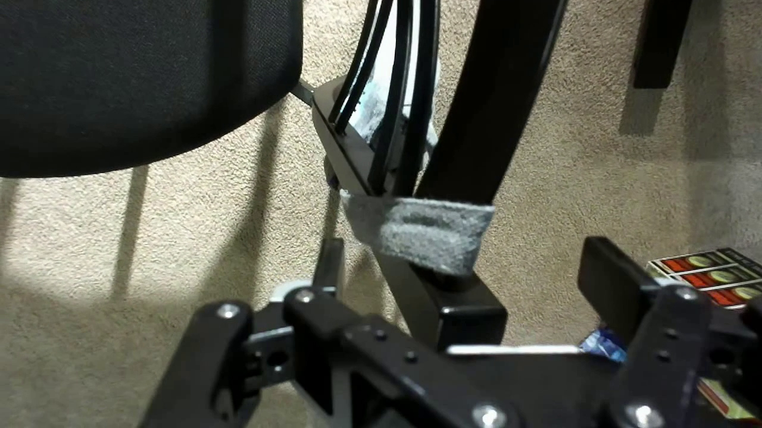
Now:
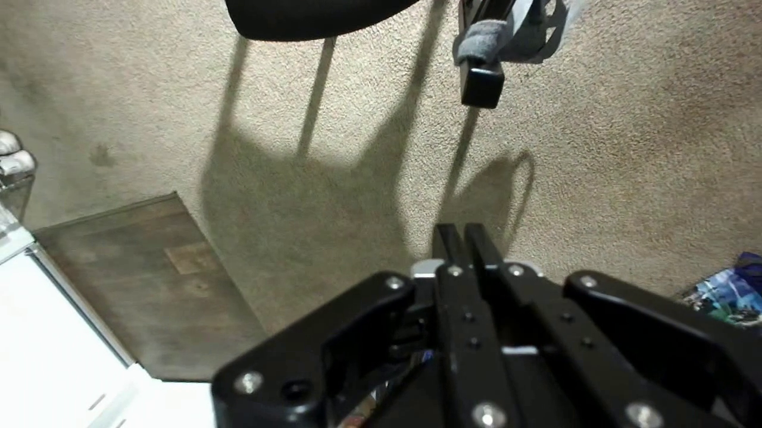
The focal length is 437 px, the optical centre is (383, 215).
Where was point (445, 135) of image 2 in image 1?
[303, 247]
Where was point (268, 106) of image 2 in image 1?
[61, 243]
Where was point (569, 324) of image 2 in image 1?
on the gripper
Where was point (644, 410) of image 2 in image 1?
on the gripper
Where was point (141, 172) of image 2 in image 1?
out of view
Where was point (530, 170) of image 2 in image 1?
hidden
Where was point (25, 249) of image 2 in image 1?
out of view
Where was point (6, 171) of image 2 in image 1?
out of view
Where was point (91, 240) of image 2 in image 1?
out of view
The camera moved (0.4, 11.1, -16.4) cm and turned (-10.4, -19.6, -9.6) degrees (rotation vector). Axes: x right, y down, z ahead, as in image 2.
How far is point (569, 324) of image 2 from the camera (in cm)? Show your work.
Match in image 1: it moves with the camera, so can't triangulate
Depth: about 9.5 cm
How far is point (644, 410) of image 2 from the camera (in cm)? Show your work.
Match in image 1: it moves with the camera, so can't triangulate
Depth: about 7.0 cm
